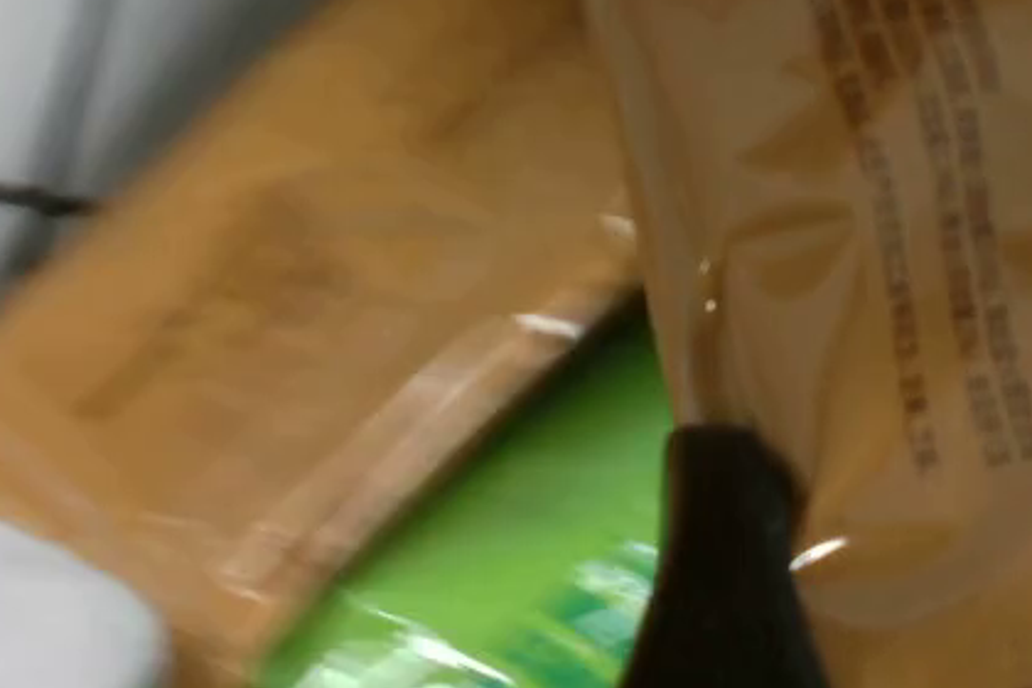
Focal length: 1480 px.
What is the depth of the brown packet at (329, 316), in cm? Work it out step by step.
Physical span ≈ 5.9 cm
Edge pixels: (184, 141), (448, 459)
Span in the image = √((448 − 184)² + (459 − 141)²) = 413 px
Depth = focal length × physical span ÷ span in the image = 1480 × 5.9 ÷ 413 = 21.1 cm
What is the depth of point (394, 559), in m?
0.213
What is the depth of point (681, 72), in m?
0.111
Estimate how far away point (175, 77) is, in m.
0.210
